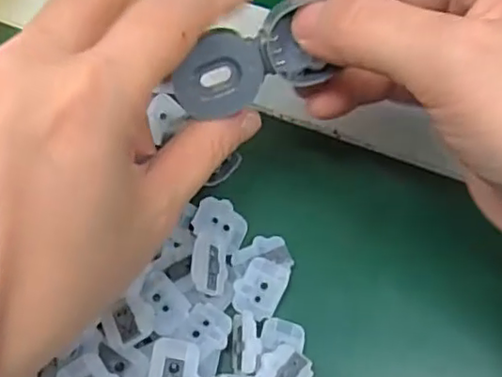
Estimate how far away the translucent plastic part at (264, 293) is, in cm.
22.3
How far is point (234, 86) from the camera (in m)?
0.188
